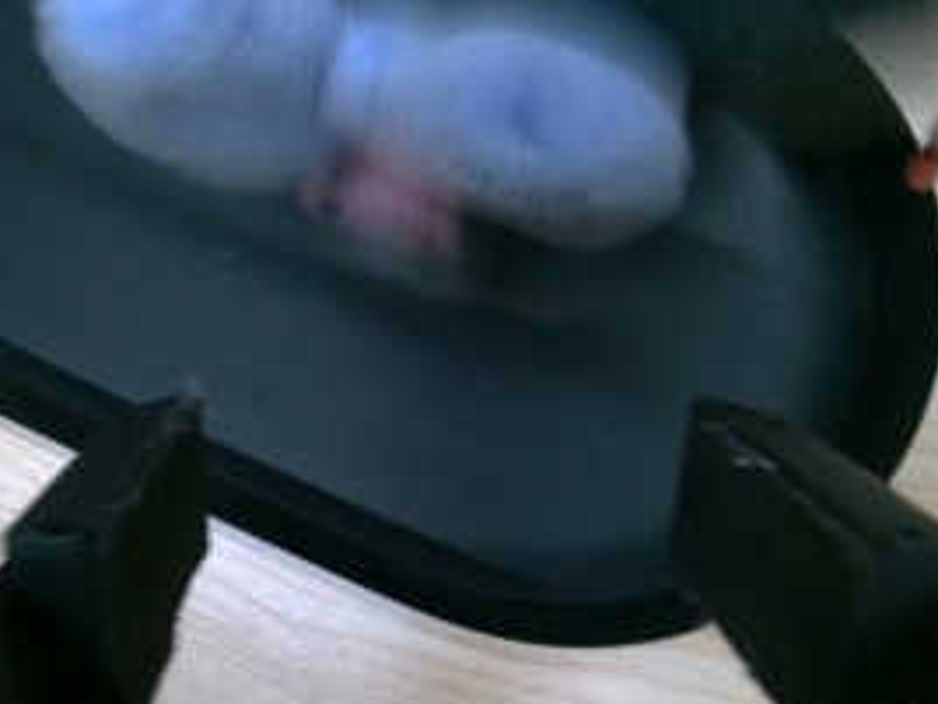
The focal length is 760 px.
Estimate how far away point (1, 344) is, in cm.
21.6
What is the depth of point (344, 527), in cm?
20.5
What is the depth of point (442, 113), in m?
0.193
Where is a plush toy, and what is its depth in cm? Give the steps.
Location: (407, 117)
Endpoints: (83, 110), (687, 145)
Span in pixels = sqrt((687 - 83)^2 + (145 - 110)^2) = 605 px
True span ≈ 16.0 cm
Depth = focal length * true span / span in pixels = 760 * 16.0 / 605 = 20.1 cm
